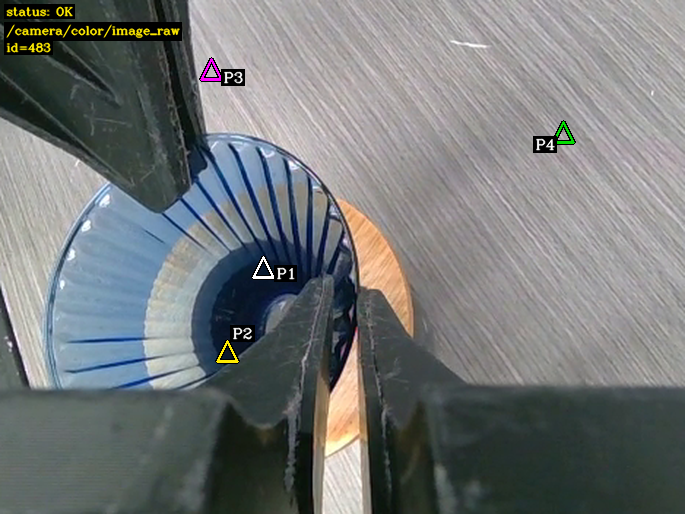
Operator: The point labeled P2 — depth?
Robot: about 209 mm
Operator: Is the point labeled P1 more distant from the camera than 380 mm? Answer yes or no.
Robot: no
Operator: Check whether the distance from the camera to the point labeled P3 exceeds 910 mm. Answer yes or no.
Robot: no
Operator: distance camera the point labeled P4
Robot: about 328 mm
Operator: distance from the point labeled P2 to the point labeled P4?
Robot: about 234 mm
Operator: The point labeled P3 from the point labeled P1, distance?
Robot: about 263 mm
